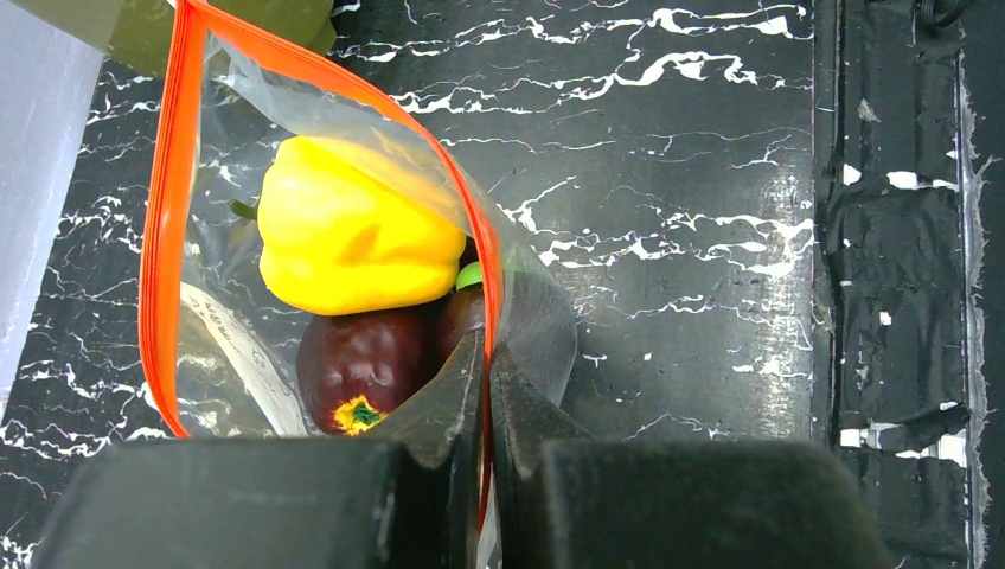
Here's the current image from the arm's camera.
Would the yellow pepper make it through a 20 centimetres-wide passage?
yes
